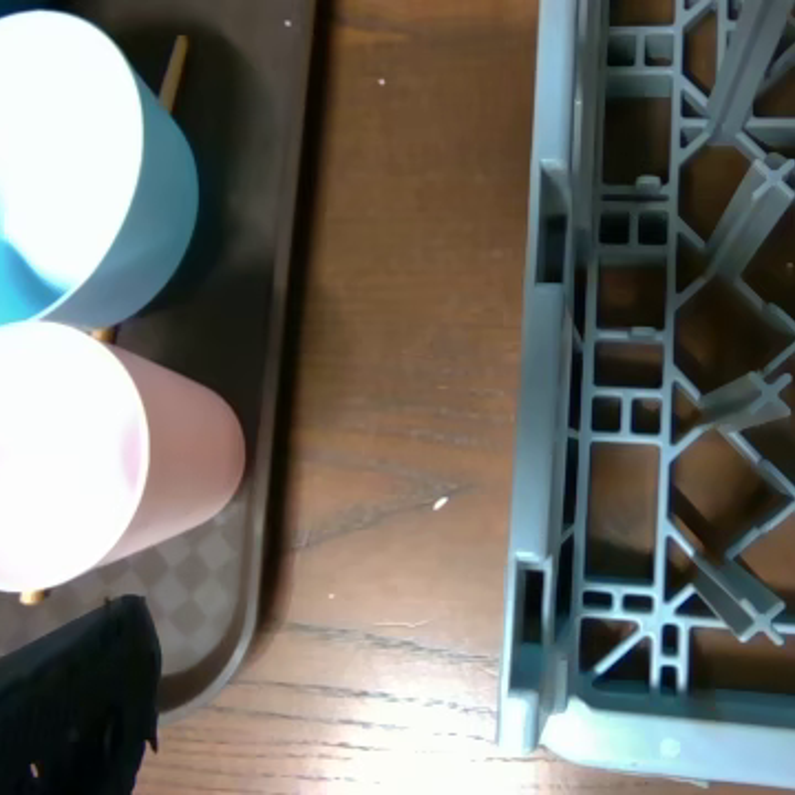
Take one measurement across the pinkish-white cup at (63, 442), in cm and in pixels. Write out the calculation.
True size: about 7.1 cm
Endpoints: (14, 324), (111, 559)
Size in pixels = sqrt((111 - 14)^2 + (559 - 324)^2) = 254 px
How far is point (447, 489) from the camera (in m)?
0.271
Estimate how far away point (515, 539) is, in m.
0.166
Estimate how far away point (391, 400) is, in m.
0.277
